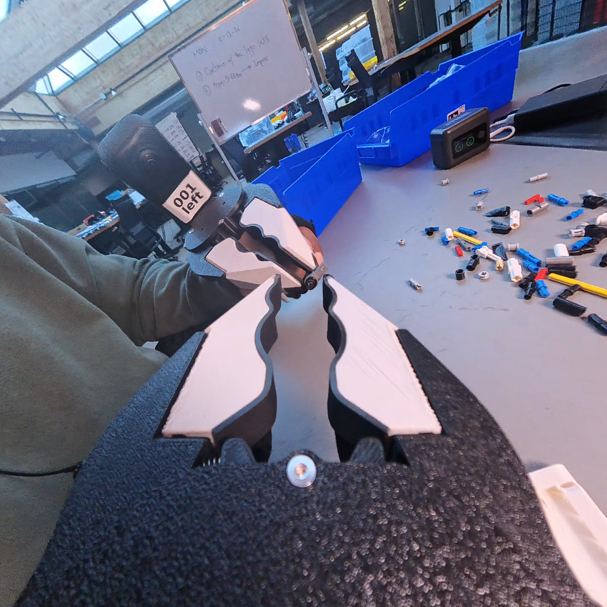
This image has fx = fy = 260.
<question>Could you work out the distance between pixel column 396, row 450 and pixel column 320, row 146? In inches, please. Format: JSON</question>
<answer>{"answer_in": 25}</answer>
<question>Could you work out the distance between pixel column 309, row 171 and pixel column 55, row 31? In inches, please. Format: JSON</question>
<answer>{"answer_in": 221}</answer>
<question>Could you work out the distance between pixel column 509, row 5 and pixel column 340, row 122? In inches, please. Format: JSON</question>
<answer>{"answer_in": 165}</answer>
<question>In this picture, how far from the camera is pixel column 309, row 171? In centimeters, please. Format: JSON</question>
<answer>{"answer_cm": 41}</answer>
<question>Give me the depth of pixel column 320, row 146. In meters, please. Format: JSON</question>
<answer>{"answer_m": 0.57}</answer>
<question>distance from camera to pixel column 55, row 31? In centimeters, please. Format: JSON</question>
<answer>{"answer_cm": 346}</answer>
